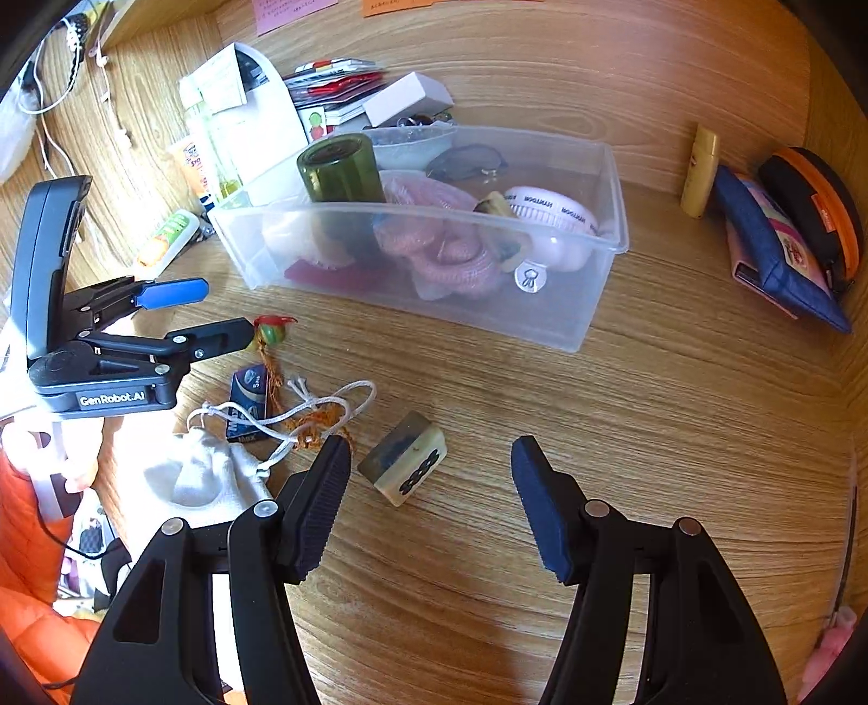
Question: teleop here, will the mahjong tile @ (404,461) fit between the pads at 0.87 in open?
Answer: no

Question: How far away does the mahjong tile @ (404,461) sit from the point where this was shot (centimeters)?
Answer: approximately 12.2 cm

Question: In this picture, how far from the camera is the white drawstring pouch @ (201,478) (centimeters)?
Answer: approximately 10.5 cm

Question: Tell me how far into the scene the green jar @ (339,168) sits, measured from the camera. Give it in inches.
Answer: approximately 5.5 in

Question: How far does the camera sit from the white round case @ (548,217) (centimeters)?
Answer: approximately 15.6 cm

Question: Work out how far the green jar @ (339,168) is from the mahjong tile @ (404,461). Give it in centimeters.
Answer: approximately 13.7 cm

